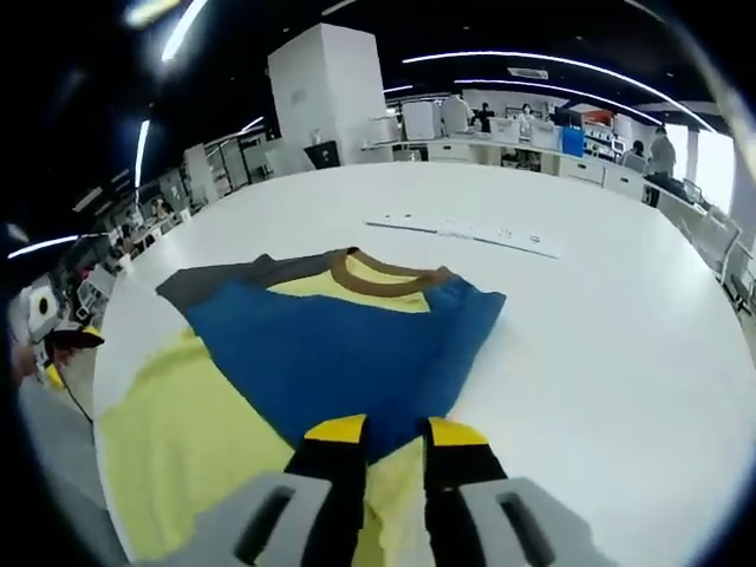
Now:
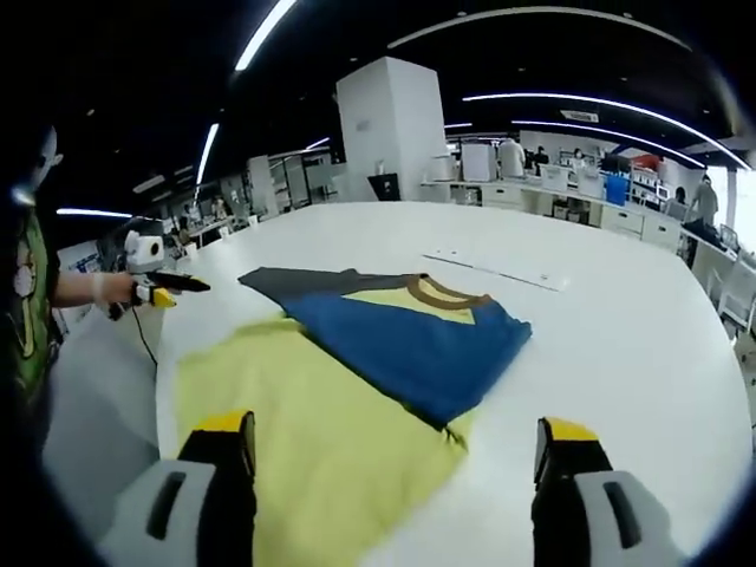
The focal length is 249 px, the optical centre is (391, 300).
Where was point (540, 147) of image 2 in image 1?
[485, 104]
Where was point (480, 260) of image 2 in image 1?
[438, 221]
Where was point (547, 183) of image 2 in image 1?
[497, 137]
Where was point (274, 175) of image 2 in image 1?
[212, 163]
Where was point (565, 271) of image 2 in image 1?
[549, 227]
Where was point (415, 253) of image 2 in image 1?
[358, 222]
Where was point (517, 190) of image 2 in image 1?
[465, 146]
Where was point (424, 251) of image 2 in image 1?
[368, 218]
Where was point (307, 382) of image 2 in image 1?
[213, 455]
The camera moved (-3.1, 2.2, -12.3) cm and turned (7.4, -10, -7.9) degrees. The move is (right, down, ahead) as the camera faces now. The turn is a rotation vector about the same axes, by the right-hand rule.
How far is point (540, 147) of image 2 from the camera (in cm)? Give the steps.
Match in image 1: (485, 104)
Lens distortion: too large to triangulate
Estimated depth ≈ 442.4 cm
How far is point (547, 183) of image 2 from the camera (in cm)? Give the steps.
Match in image 1: (497, 137)
Lens distortion: too large to triangulate
Estimated depth ≈ 172.2 cm
